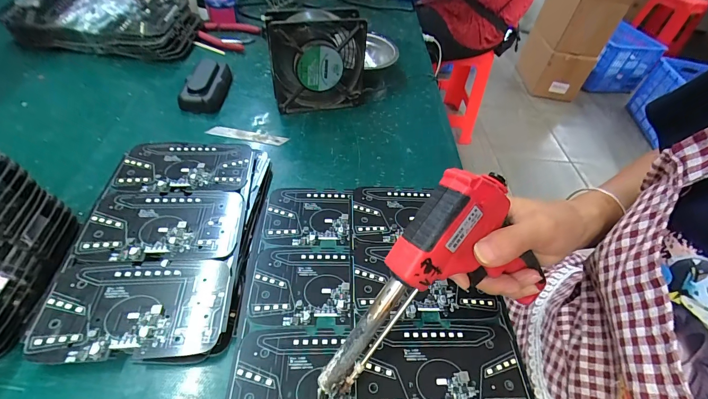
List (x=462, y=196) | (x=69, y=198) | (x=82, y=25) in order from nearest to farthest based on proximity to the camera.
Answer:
(x=462, y=196) → (x=69, y=198) → (x=82, y=25)

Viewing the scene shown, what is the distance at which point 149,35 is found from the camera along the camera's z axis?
1.663 feet

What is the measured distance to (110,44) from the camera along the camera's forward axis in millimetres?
516

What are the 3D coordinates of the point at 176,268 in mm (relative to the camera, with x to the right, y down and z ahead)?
(-148, 58, 290)

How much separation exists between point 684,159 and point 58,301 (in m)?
0.448

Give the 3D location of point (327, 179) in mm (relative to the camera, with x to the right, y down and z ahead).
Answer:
(-30, -24, 399)

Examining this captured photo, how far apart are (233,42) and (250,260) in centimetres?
42.6

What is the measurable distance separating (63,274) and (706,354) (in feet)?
1.416

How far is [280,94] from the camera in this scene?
1.507 ft

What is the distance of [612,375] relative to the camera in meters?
0.257

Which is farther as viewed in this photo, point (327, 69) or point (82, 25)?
point (82, 25)

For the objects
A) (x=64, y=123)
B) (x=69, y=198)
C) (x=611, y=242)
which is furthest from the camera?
(x=64, y=123)

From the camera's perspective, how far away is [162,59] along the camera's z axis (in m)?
0.529

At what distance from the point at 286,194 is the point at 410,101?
0.268 metres

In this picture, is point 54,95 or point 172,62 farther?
point 172,62

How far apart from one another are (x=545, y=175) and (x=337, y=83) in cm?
155.2

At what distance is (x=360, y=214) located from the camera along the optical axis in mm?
364

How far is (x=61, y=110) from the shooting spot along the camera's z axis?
1.451ft

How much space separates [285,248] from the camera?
0.330 m

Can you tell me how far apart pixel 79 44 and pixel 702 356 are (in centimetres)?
75.1

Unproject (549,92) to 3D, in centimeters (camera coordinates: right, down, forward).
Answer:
(119.8, -65.2, 206.2)

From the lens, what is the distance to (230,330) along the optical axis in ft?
0.906

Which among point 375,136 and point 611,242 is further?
point 375,136
